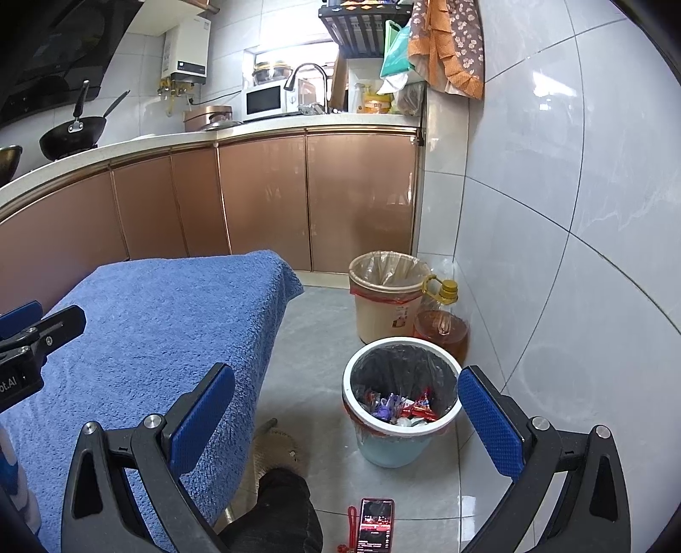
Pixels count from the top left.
Could you tell me how far apart the spot at (301, 131) and the spot at (241, 213) really are, in cm? No need to be exact.
49
Between the spot at (473, 486) and the spot at (169, 389), how far is it, in cm? No need to be exact.
61
Please tell me whether the spot at (214, 344) or the spot at (473, 486) is farther from the camera.
spot at (473, 486)
